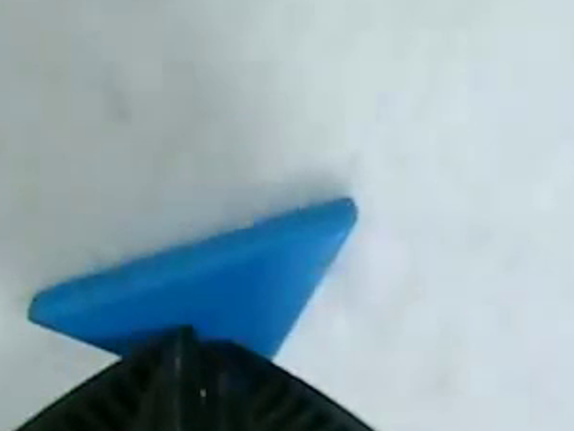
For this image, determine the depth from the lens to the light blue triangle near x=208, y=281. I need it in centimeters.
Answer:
11.6 centimeters
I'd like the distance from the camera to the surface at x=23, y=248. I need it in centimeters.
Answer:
11.7 centimeters
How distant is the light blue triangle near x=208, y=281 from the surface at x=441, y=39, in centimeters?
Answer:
4.3 centimeters
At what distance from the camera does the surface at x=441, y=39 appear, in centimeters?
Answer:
10.8 centimeters
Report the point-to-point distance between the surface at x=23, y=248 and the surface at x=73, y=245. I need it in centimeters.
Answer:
0.7 centimeters
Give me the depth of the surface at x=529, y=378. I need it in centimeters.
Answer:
12.6 centimeters
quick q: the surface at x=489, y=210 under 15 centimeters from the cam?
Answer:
yep
